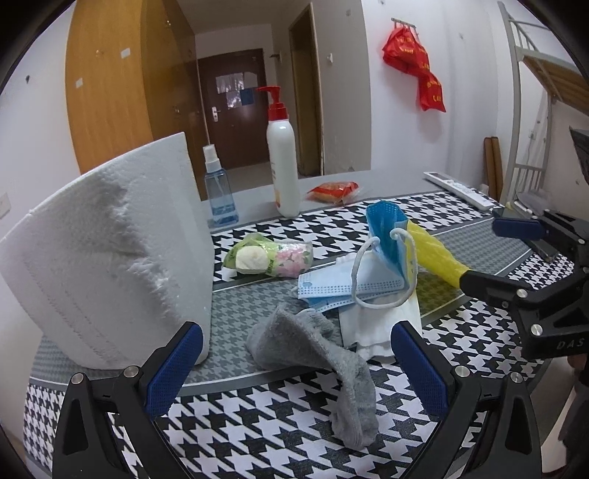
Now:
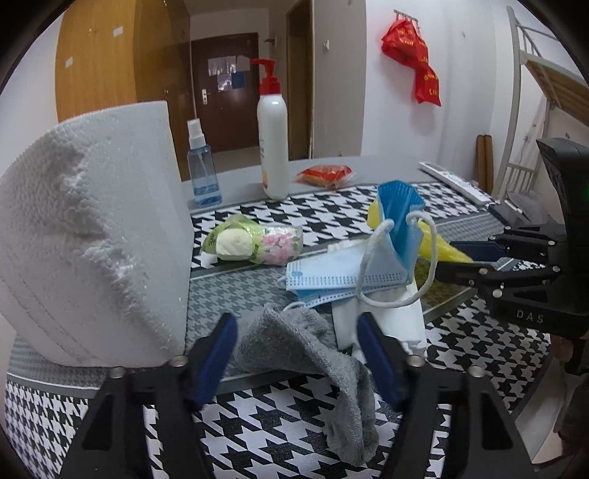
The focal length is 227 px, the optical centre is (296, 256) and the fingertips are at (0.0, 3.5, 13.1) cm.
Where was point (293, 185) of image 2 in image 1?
[304, 203]
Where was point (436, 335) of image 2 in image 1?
[434, 335]
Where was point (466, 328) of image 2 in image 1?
[465, 328]
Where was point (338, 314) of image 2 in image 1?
[344, 318]
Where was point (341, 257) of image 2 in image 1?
[346, 268]
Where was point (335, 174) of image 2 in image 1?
[343, 191]
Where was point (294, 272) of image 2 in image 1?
[305, 282]
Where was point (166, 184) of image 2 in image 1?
[190, 207]
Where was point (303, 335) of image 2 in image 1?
[310, 333]
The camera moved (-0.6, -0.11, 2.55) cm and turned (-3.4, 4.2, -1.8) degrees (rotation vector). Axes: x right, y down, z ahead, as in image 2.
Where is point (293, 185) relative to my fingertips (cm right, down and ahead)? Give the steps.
Match in image 1: (304, 203)
Lens distortion: small
Corrected for the turn = (304, 203) rotated by (3.4, -4.2, 1.8) degrees = (289, 189)
Disparity in x = 289 − 293 = -4 px, too small to triangulate
Depth by eye ≈ 35.3 cm
Right of the camera ≈ -0.4 cm
Down from the camera ≈ -11.4 cm
Offset = (right, down, depth) − fingertips = (-0.4, -11.4, 35.3) − (0.0, 3.5, 13.1) = (-0.4, -14.9, 22.2) cm
Would closing now pinch that exact spot? no
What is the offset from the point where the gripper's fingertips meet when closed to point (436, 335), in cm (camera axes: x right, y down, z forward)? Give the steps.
Match in image 1: (434, 335)
Lens distortion: large, but it mostly cancels out here
Corrected for the turn = (434, 335) rotated by (3.4, -4.2, 1.8) degrees = (408, 321)
Disparity in x = 408 − 436 = -28 px
Pixels from centre = 408 − 296 = 112 px
Depth = (focal length × move right − pixels from centre × move ahead) ÷ disparity = (227 × (-0.6) − 112 × 2.55) ÷ (-28) = (-136.2 − 285.6) ÷ (-28) = -421.8 ÷ (-28) = 15.1 cm
Right of the camera ≈ 11.4 cm
Down from the camera ≈ 6.4 cm
Offset = (right, down, depth) − fingertips = (11.4, 6.4, 15.1) − (0.0, 3.5, 13.1) = (11.4, 2.9, 2.0) cm
Would closing now pinch that exact spot? no
